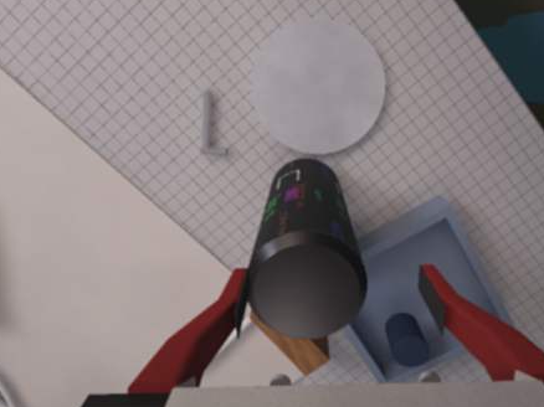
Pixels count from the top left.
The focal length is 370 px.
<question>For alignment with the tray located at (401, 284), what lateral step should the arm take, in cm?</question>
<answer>Around 6.7 cm right.</answer>
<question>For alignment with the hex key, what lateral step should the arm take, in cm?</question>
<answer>Around 8.2 cm left.</answer>
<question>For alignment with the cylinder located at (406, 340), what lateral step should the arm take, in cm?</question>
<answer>Around 6.5 cm right.</answer>
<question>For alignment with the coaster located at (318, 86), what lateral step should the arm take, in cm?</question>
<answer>Around 0.2 cm left.</answer>
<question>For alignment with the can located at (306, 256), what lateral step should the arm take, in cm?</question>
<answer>Around 1.1 cm left.</answer>
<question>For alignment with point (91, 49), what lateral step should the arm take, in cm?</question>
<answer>Around 16.0 cm left.</answer>
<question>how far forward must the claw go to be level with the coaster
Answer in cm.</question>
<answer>13.4 cm.</answer>
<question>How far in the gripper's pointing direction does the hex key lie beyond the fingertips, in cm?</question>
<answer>About 13.3 cm, forward only.</answer>
